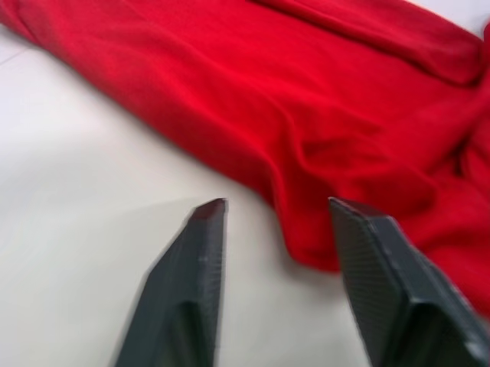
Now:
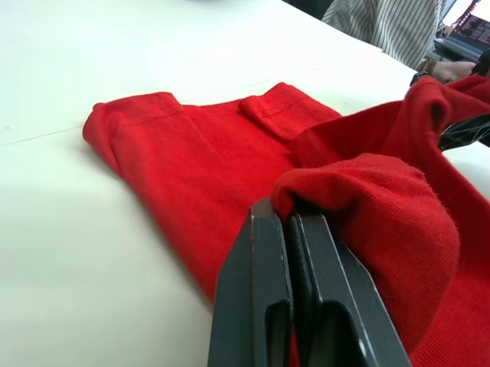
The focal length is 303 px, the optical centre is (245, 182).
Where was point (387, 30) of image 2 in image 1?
out of view
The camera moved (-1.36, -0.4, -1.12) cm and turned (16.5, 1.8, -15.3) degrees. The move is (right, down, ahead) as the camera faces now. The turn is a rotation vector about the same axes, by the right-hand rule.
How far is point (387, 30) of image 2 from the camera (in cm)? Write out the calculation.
Same point in image 1: out of view, so can't triangulate
Estimated depth ≈ 95.8 cm
